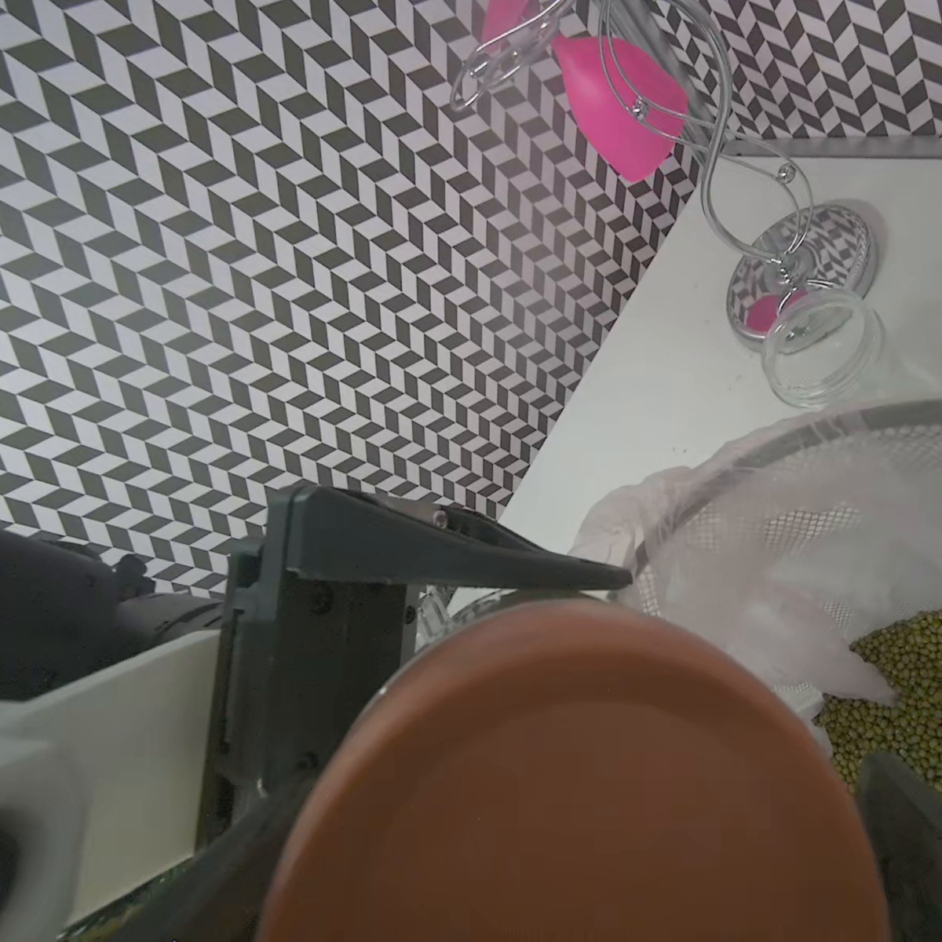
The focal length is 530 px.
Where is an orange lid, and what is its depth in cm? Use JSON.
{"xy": [454, 829], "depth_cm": 6.3}
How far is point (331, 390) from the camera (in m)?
0.639
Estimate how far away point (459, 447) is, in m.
0.759
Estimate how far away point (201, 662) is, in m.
0.130
